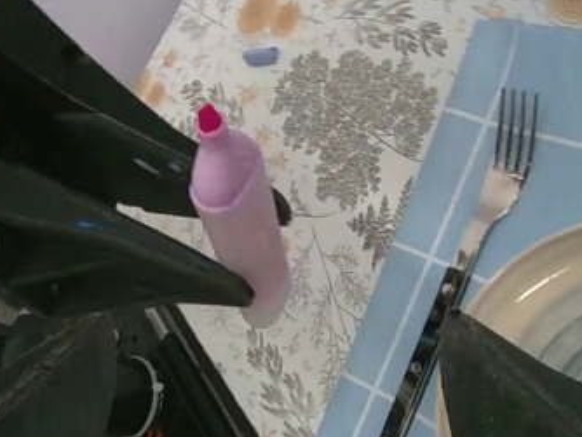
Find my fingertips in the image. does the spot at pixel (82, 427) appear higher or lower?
lower
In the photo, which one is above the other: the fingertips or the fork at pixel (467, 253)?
the fork at pixel (467, 253)
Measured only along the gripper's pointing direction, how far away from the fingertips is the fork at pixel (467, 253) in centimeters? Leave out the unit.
15.2
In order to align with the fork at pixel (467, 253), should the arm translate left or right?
right
